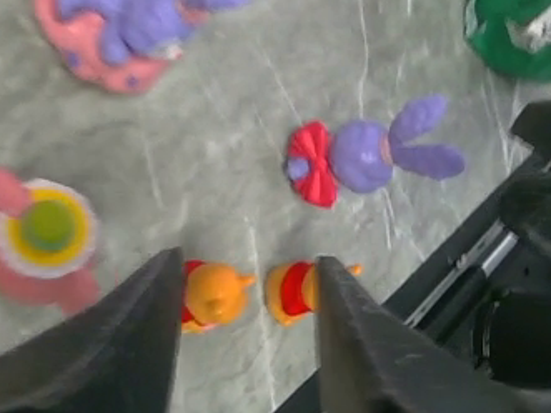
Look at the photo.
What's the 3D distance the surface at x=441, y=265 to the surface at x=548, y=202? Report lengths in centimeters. 27.6 cm.
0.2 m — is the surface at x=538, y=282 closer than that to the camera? No.
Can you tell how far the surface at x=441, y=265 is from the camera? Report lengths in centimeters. 42.4 cm.
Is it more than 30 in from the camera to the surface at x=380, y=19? No.
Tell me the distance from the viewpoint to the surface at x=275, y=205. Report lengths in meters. 0.336 m.
